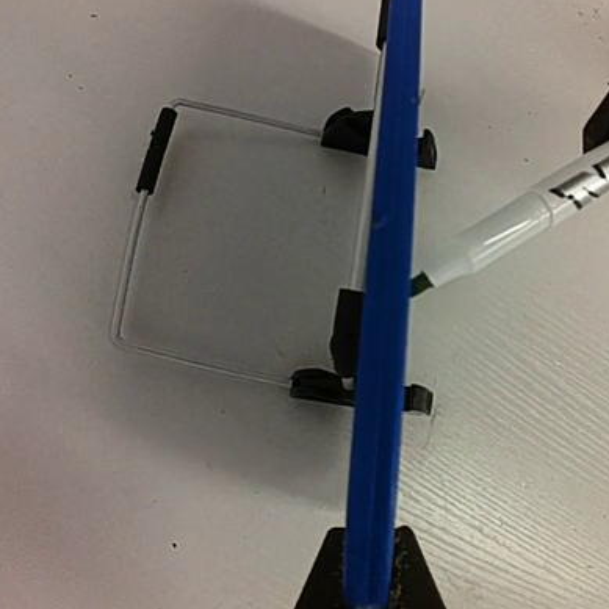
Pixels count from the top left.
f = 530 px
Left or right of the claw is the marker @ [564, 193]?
Going by the photo, right.

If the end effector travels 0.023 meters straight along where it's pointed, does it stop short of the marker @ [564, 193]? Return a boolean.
true

